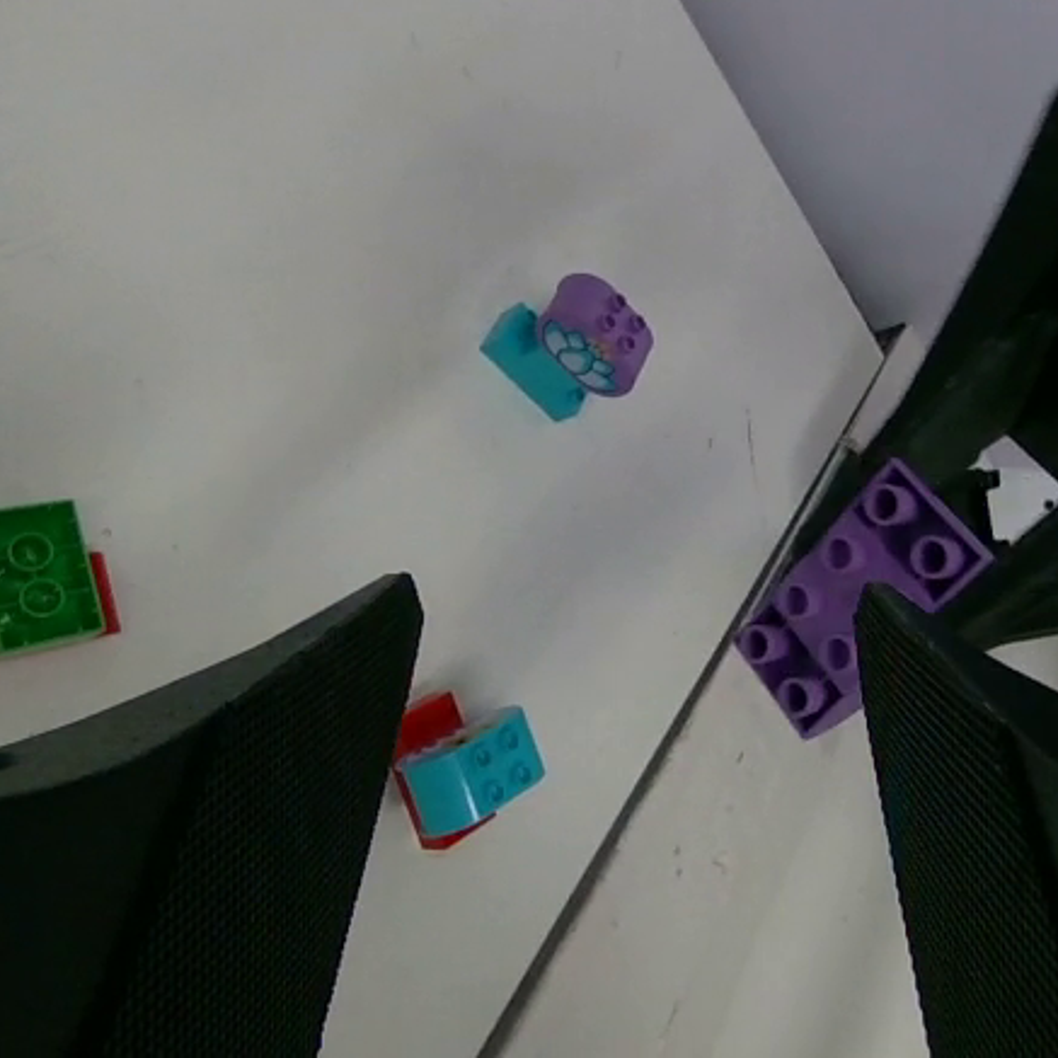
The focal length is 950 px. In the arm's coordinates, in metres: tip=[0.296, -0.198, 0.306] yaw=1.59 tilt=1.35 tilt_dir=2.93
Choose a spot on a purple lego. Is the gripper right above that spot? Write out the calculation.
Purple lego: pixel (901, 538)
Going straight down, the gripper lands at: (82, 733)
Offset right in the image ≈ 0.082 m
Offset up in the image ≈ 0.028 m
Image right, in the arm's axes = (cos(yaw), sin(yaw)) = (cos(1.59), sin(1.59)) = (-0.019, 1.000)
Image up, in the arm's axes = (-sin(yaw), cos(yaw)) = (-1.000, -0.019)
Move = offset right * image right + offset up * image up = 0.082 * (-0.019, 1.000) + 0.028 * (-1.000, -0.019) = (-0.030, 0.081) m
New position = tip + move = (0.296, -0.198) + (-0.030, 0.081) = (0.266, -0.117) m
Distance to move = sqrt((-0.030)^2 + 0.081^2) = 0.086 m
Lined up (within 0.02 m)? 0.086 >= 0.02, so no
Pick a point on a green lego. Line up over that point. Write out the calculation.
Green lego: pixel (30, 567)
Going straight down, the gripper lands at: (82, 733)
Offset right in the image ≈ -0.036 m
Offset up in the image ≈ 0.048 m
Image right, in the arm's axes = (cos(yaw), sin(yaw)) = (cos(1.59), sin(1.59)) = (-0.019, 1.000)
Image up, in the arm's axes = (-sin(yaw), cos(yaw)) = (-1.000, -0.019)
Move = offset right * image right + offset up * image up = -0.036 * (-0.019, 1.000) + 0.048 * (-1.000, -0.019) = (-0.047, -0.037) m
New position = tip + move = (0.296, -0.198) + (-0.047, -0.037) = (0.249, -0.235) m
Distance to move = sqrt((-0.047)^2 + (-0.037)^2) = 0.060 m
Lined up to begin with (within 0.02 m)? 0.060 >= 0.02, so no
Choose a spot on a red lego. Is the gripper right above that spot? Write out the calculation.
Red lego: pixel (434, 717)
Going straight down, the gripper lands at: (82, 733)
Offset right in the image ≈ 0.140 m
Offset up in the image ≈ 0.019 m
Image right, in the arm's axes = (cos(yaw), sin(yaw)) = (cos(1.59), sin(1.59)) = (-0.019, 1.000)
Image up, in the arm's axes = (-sin(yaw), cos(yaw)) = (-1.000, -0.019)
Move = offset right * image right + offset up * image up = 0.140 * (-0.019, 1.000) + 0.019 * (-1.000, -0.019) = (-0.022, 0.140) m
New position = tip + move = (0.296, -0.198) + (-0.022, 0.140) = (0.274, -0.058) m
Distance to move = sqrt((-0.022)^2 + 0.140^2) = 0.142 m
Lined up (within 0.02 m)? 0.142 >= 0.02, so no
